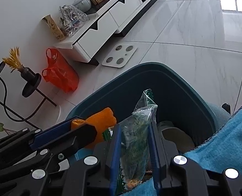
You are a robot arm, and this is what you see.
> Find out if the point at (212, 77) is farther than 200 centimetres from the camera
nope
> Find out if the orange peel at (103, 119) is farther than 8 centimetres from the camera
yep
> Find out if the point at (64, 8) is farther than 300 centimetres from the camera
nope
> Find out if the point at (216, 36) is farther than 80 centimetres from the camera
yep
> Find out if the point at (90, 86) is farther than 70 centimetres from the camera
yep
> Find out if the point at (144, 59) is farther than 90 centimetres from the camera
yep
